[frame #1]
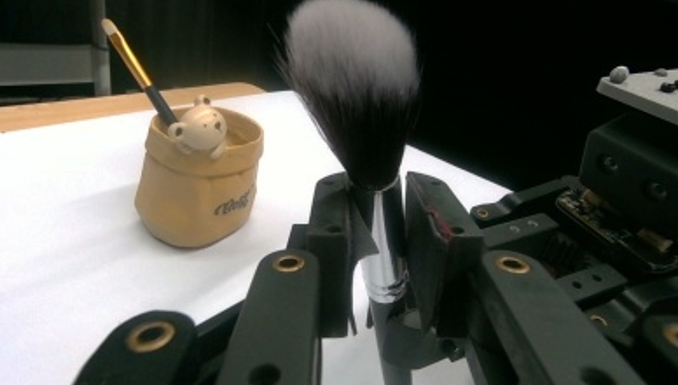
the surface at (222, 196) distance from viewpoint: 256 millimeters.
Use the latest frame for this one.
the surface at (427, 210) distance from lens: 81 millimeters.
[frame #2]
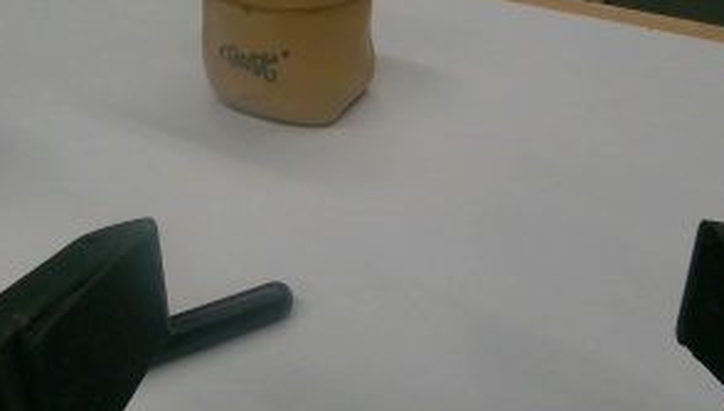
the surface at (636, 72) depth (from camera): 307 millimeters.
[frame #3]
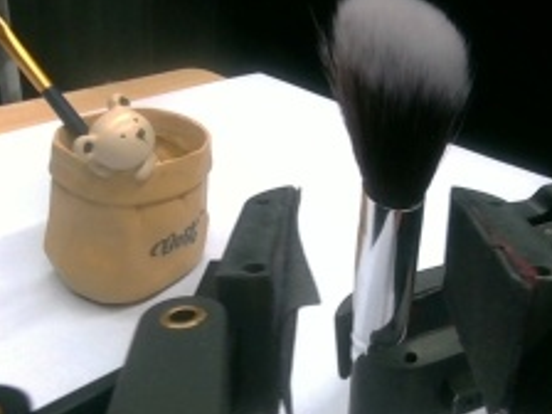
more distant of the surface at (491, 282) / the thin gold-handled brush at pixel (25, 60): The thin gold-handled brush at pixel (25, 60).
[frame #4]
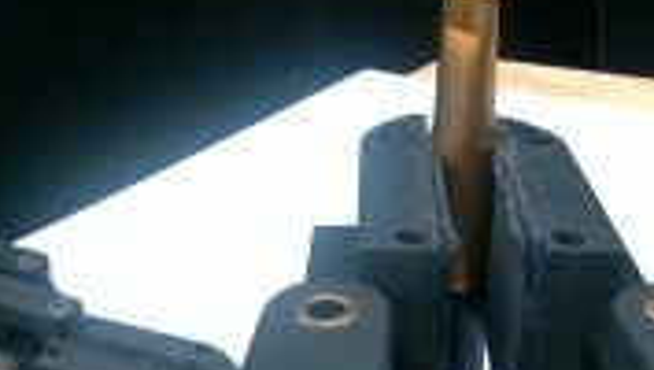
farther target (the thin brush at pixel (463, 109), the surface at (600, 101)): The surface at (600, 101).
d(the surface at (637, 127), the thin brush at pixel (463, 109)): 404 millimeters.
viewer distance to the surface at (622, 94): 565 millimeters.
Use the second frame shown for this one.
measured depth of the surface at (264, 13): 225 millimeters.
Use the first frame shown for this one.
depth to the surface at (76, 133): 359 millimeters.
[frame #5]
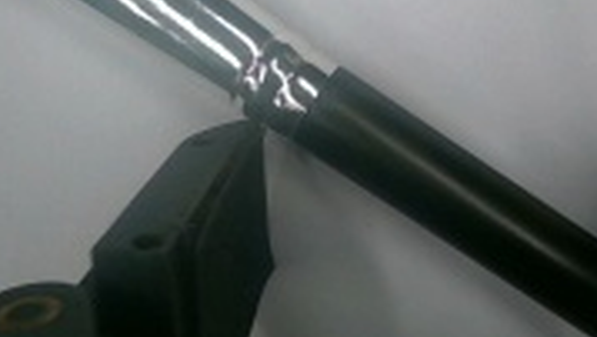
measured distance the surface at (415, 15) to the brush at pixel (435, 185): 27 millimeters.
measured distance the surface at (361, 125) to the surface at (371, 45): 17 millimeters.
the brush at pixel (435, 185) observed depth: 86 millimeters.
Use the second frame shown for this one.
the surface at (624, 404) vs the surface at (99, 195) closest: The surface at (624, 404).
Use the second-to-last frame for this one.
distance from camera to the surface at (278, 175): 522 millimeters.
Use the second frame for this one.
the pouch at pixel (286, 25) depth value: 226 millimeters.
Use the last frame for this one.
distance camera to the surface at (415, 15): 100 millimeters.
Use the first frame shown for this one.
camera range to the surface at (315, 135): 497 millimeters.
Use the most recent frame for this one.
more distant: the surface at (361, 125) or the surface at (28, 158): The surface at (28, 158).
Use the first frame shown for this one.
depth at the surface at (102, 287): 224 millimeters.
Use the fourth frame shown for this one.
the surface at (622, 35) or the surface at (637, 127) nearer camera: The surface at (637, 127).
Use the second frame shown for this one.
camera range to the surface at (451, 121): 265 millimeters.
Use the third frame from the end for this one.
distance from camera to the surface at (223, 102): 549 millimeters.
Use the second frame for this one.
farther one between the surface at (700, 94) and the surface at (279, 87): The surface at (700, 94).
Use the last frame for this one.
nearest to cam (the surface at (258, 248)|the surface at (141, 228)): The surface at (141, 228).
